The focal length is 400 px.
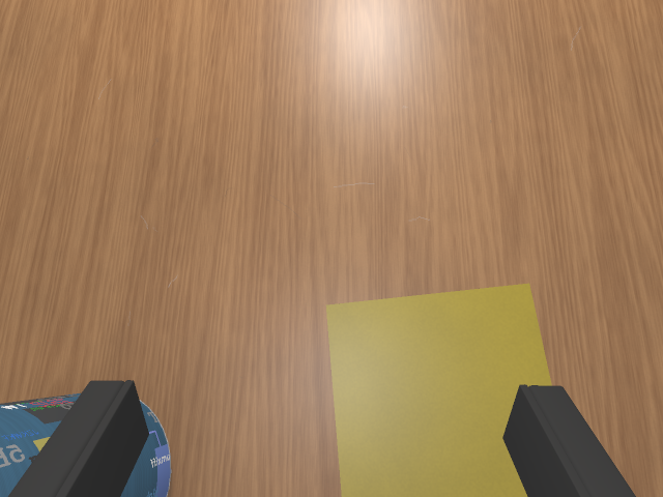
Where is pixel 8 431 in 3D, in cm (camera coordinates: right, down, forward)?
(-10.2, 5.8, 12.6)

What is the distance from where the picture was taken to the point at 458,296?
12.4 cm

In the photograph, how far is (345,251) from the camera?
19.9 centimetres

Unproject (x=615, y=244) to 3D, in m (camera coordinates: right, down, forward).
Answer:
(0.127, -0.002, 0.179)

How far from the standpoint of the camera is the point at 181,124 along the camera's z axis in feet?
0.77

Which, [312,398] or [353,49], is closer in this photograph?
[312,398]

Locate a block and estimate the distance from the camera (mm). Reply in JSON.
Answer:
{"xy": [432, 390], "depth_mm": 118}

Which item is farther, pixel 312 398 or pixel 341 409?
pixel 312 398

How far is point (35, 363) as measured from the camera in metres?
0.21

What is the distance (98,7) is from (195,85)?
0.340 ft

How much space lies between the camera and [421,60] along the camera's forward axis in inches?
8.62

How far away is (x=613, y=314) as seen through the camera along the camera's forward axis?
17.2 cm

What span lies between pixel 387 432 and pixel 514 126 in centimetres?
16.1

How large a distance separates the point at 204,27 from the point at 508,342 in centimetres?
25.0

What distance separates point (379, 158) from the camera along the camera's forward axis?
0.21 m

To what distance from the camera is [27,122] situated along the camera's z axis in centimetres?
25.5

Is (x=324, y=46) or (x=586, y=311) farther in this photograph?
(x=324, y=46)

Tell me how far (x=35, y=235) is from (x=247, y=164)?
0.13 m
